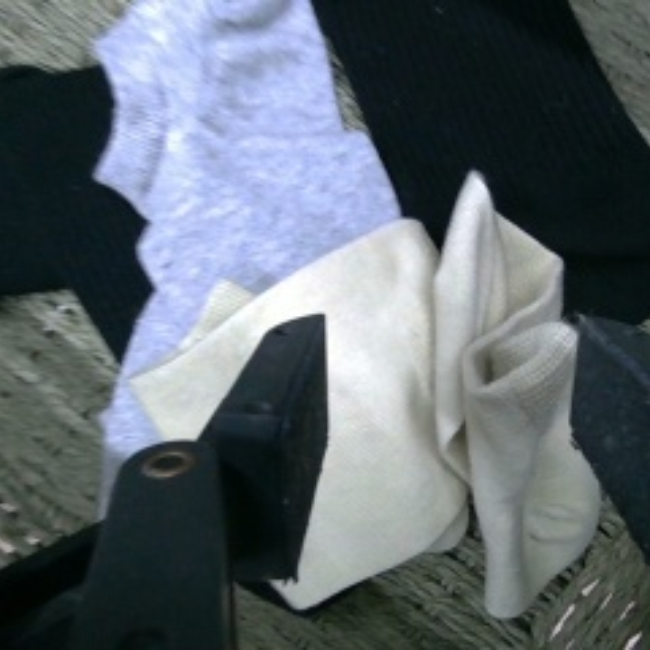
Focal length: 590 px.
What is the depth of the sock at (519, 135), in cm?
18.1
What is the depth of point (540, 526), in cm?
16.3
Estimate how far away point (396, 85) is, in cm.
18.2
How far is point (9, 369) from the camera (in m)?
0.194
